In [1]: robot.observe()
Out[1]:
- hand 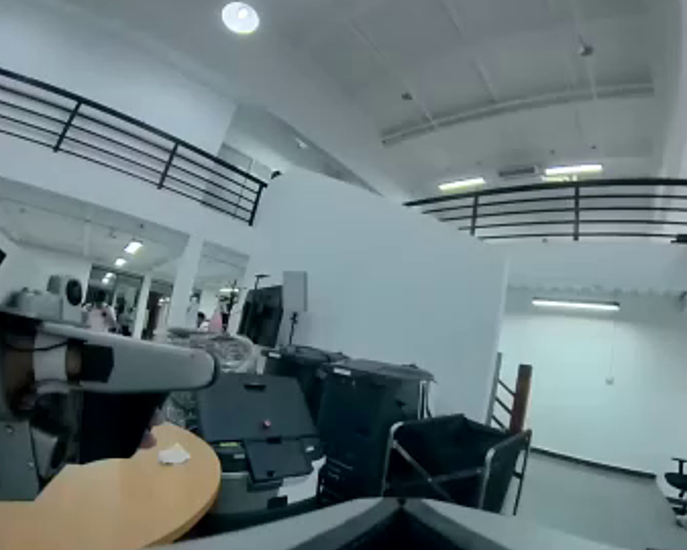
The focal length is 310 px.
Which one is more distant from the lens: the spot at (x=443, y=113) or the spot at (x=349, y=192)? the spot at (x=443, y=113)
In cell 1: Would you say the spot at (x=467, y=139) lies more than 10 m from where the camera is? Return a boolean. false
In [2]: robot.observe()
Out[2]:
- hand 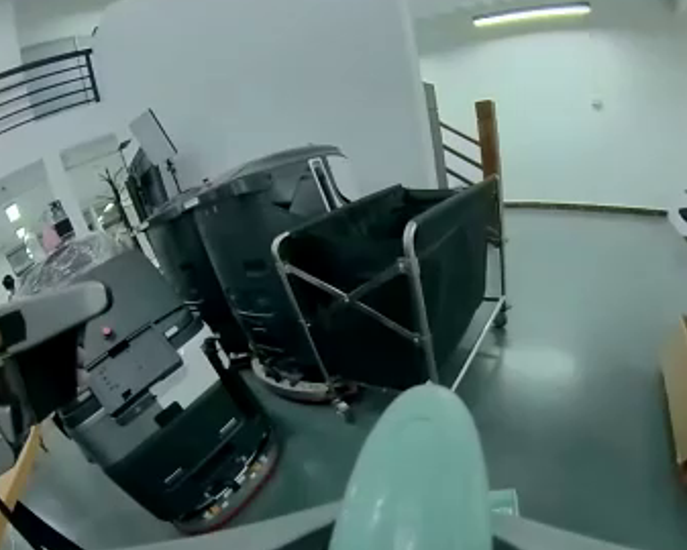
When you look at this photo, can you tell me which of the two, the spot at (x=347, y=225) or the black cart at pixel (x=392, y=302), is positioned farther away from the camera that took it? the spot at (x=347, y=225)
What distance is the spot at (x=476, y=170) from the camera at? 3.08 m
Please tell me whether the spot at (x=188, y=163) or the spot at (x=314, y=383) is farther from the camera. the spot at (x=188, y=163)
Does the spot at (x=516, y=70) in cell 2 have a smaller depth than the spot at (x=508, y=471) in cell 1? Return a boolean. false
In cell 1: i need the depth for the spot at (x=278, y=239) 4.27 m
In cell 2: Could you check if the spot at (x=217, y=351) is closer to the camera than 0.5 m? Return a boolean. false
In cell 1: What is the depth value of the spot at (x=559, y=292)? 3.97 m
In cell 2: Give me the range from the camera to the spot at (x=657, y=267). 1.62 m
